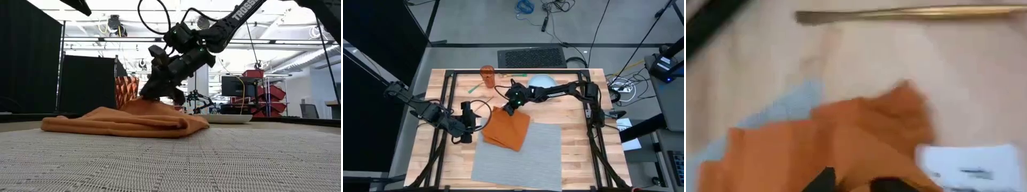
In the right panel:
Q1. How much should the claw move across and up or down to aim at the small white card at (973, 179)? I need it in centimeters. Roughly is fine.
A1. Right by 7 cm, down by 2 cm.

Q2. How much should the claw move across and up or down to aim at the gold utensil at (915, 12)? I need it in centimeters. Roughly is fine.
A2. Right by 6 cm, up by 7 cm.

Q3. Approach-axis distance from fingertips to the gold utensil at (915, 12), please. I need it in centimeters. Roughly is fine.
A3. 12 cm.

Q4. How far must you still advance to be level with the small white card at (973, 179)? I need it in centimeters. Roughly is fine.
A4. 3 cm.

